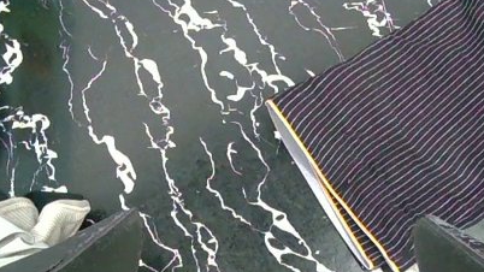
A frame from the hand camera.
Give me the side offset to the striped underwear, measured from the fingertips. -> right 14.3 cm
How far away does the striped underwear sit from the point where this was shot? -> 36.8 cm
